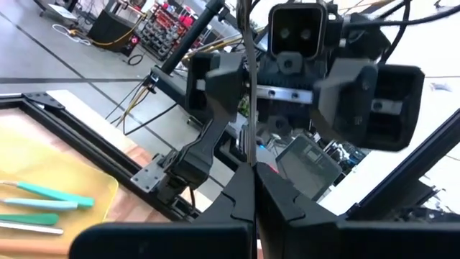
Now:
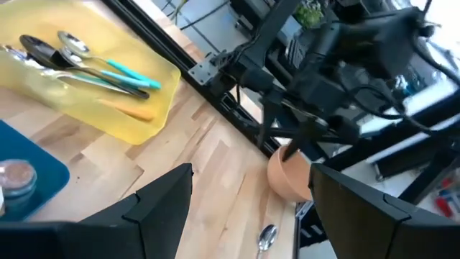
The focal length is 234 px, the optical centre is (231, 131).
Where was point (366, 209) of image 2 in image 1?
on the gripper
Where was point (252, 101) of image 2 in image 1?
[210, 200]
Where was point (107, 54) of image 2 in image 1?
[22, 174]
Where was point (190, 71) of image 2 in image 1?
[133, 178]
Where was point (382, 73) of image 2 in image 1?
moved
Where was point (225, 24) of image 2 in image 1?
[177, 122]
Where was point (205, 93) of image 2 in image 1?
[152, 201]
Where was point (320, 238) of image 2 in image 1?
out of view
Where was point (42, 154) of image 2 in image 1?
out of view
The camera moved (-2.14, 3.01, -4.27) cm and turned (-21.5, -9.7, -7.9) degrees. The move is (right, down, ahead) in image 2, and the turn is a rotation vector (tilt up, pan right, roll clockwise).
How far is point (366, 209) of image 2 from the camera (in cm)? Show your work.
In image 1: it moves with the camera, so can't triangulate
Depth ~ 6.8 cm
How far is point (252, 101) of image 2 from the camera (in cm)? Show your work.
In image 1: (210, 200)
Lens distortion: small
Without the rotation = (210, 200) rotated by (21.5, 9.7, 7.9) degrees = (247, 110)
Disparity in y = 110 - 101 = 9 px, too small to triangulate
Depth ~ 77.0 cm
